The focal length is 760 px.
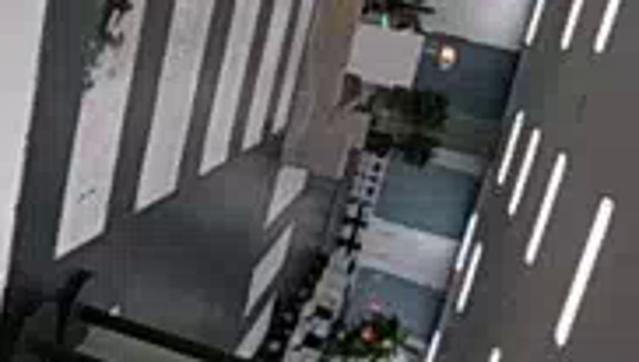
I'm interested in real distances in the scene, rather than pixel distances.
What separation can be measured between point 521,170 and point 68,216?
9.500 metres

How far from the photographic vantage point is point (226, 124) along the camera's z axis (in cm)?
459.6

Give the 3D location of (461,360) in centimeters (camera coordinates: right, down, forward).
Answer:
(191.7, 249.0, 1099.6)

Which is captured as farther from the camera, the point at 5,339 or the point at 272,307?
the point at 272,307

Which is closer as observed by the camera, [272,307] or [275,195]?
[275,195]

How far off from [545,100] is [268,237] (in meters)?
5.326

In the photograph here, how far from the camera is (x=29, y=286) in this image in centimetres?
249.1

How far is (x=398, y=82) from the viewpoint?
9257 mm

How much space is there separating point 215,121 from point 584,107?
528.2 centimetres

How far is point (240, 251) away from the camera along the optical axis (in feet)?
20.440

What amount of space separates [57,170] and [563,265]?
19.041 ft

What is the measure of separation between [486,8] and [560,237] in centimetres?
806.3

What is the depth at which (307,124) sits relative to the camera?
706.1 centimetres

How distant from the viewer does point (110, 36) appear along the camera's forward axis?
101.59 inches

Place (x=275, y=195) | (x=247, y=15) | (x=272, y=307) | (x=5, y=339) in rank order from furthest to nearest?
(x=272, y=307)
(x=275, y=195)
(x=247, y=15)
(x=5, y=339)

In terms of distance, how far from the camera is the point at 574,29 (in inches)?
405.55

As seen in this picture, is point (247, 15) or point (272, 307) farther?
point (272, 307)

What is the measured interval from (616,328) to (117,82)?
157.57 inches

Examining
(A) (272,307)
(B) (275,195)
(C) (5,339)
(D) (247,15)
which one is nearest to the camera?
(C) (5,339)

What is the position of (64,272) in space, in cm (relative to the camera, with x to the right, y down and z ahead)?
(-95.5, 34.4, 275.5)

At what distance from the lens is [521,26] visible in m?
14.766

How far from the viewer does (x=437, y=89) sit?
15.120 m

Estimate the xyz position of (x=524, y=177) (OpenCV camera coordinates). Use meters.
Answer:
(2.721, -0.051, 10.834)
